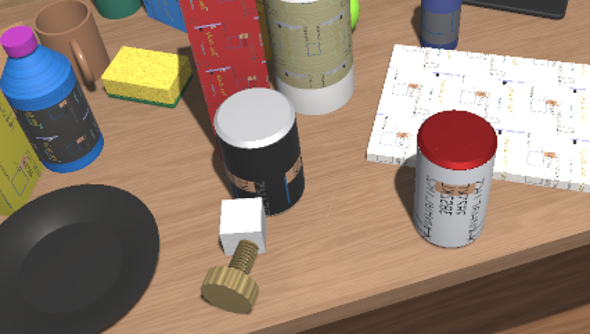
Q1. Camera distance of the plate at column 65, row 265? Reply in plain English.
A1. Somewhere near 0.683m.

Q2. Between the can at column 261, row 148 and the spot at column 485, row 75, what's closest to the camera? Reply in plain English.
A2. That would be the can at column 261, row 148.

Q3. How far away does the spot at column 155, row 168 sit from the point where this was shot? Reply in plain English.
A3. Roughly 0.754m from the viewpoint.

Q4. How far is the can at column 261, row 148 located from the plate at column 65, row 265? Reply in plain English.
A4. The distance is about 0.225m.

